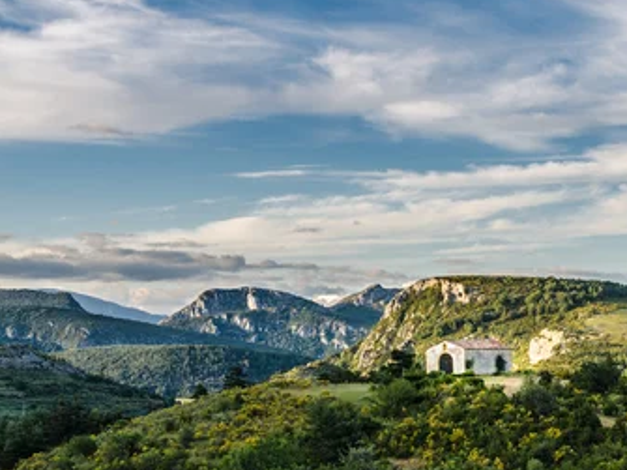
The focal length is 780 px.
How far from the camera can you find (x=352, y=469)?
3519cm

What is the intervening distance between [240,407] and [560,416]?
24.3 meters

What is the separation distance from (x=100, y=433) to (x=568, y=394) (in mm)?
33967

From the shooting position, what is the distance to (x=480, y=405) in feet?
138

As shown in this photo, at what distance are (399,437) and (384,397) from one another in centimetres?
627

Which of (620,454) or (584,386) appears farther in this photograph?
(584,386)

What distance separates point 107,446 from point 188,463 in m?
8.04

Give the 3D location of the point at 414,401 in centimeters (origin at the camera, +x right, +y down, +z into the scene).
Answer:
(621, 1021, 4746)

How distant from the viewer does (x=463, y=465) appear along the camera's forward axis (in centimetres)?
3347

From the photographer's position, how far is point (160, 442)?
47.8 meters

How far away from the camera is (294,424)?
4615 cm

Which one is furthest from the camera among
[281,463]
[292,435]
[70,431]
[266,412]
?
[70,431]

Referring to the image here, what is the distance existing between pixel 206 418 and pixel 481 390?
744 inches

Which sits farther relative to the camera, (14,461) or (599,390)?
(14,461)

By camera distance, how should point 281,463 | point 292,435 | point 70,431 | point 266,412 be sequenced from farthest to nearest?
point 70,431, point 266,412, point 292,435, point 281,463

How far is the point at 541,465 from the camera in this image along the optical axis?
104 feet

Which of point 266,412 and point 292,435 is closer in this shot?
point 292,435

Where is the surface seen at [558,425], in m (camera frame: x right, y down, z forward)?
(12.00, 9.35, 37.50)

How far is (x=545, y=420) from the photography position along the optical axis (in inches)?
1511

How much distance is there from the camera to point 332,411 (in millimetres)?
43295

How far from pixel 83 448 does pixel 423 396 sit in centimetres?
2131

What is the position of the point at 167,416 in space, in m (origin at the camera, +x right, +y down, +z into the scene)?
(-10.51, 13.18, 57.42)

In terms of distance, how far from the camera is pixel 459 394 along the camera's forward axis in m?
46.2
